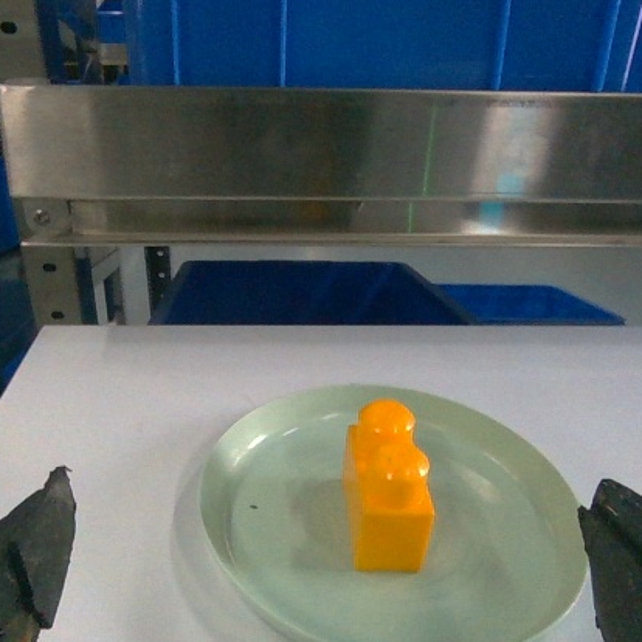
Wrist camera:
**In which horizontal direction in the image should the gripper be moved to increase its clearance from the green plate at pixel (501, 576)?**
Left.

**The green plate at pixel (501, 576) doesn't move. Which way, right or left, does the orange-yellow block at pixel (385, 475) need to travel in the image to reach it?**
Right.

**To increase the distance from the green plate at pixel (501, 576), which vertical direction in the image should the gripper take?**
Up.

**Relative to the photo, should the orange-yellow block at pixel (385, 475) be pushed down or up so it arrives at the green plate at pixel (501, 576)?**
Down.

